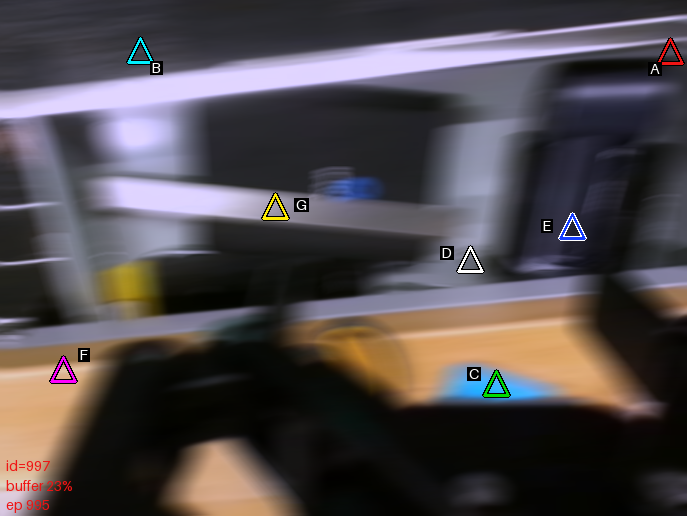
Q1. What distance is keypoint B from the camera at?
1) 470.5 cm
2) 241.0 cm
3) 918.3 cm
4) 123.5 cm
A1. 4)

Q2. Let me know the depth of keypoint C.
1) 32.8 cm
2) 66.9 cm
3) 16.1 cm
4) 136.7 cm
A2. 1)

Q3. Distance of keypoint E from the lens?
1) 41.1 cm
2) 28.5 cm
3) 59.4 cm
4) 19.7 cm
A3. 1)

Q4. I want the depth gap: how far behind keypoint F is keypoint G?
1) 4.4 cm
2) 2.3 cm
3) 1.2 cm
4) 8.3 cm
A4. 4)

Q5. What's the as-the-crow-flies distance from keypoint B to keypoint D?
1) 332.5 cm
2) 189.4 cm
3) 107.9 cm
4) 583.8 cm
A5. 3)

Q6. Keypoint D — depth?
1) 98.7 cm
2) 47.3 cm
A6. 2)

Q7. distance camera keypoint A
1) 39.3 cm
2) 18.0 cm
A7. 1)

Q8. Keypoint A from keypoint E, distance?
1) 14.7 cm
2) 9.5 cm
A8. 1)

